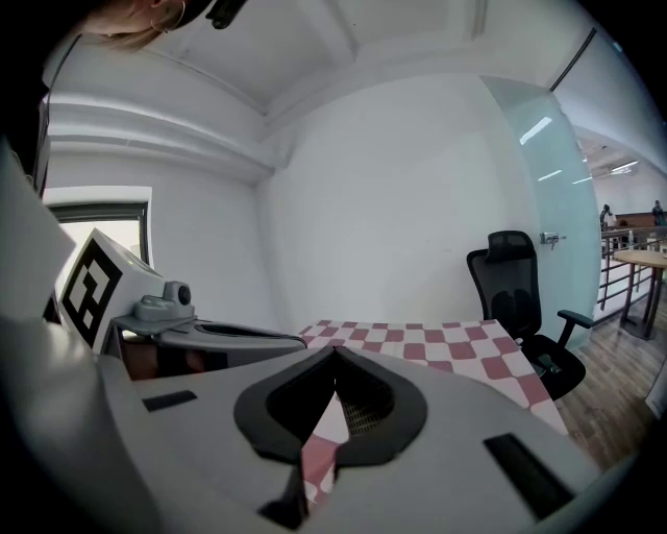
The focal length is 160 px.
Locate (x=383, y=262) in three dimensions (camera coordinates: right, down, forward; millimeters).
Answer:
(354, -40, 1131)

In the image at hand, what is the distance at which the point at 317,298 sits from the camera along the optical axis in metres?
1.416

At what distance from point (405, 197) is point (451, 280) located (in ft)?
2.153

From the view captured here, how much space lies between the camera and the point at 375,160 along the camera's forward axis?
3.345 feet

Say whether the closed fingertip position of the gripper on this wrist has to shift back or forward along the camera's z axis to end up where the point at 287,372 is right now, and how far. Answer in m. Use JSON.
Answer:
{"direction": "back", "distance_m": 0.043}

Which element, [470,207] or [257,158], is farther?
[257,158]

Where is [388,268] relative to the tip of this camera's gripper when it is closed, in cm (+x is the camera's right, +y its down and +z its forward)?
(39.8, -4.7, 101.6)

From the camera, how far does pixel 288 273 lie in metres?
1.515

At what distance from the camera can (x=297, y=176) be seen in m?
1.303

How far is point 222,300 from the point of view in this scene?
1.146m

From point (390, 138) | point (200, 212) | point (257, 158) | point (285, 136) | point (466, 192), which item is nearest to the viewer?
point (466, 192)

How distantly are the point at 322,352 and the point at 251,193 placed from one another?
6.226 ft

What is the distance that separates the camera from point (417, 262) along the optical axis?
1031 millimetres

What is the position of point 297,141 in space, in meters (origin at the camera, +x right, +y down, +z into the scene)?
(-0.360, -1.216, 1.253)

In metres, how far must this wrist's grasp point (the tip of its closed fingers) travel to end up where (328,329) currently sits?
0.613

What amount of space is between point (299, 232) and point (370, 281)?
75.6 centimetres

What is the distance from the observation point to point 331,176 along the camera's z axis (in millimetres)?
1178

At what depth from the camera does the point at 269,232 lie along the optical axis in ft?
5.042

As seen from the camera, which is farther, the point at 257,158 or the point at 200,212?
the point at 257,158

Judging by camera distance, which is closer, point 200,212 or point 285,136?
point 200,212

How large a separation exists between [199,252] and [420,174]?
68.35 inches

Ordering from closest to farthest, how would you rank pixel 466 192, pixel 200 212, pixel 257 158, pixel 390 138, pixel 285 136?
pixel 466 192, pixel 390 138, pixel 200 212, pixel 257 158, pixel 285 136

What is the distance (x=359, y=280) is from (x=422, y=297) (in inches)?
19.49

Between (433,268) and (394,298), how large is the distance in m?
0.355

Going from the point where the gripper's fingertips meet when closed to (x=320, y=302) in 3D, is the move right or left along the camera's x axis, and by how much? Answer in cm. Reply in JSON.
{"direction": "left", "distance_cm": 12.6}

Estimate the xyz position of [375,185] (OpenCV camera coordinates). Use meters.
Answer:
(0.298, -0.605, 1.056)

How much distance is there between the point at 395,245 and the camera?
3.531ft
